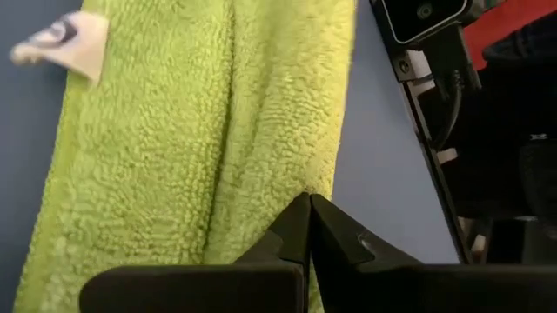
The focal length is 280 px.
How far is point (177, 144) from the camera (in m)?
0.10
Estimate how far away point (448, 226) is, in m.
0.20
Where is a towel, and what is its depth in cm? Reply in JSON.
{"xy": [197, 139], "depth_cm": 10.8}
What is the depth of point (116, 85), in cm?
9.9
